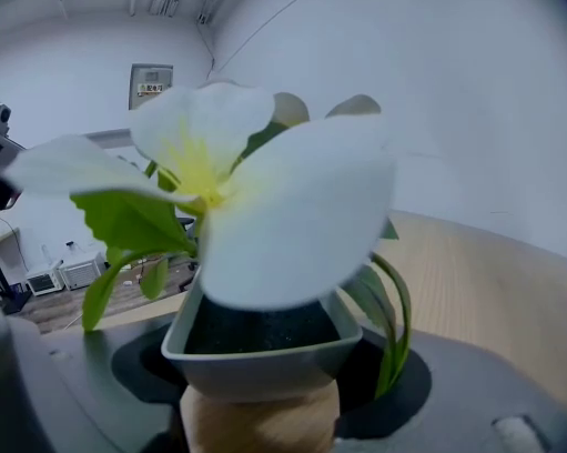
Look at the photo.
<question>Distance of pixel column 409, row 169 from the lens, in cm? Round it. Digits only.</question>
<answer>55</answer>
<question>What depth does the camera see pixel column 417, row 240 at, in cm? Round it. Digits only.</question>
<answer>30</answer>
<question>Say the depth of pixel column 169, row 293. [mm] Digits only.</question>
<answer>1111</answer>
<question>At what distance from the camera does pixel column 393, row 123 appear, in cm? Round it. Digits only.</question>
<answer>55</answer>
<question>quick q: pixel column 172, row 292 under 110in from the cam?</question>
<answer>yes</answer>
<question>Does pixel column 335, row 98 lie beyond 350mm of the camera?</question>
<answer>yes</answer>
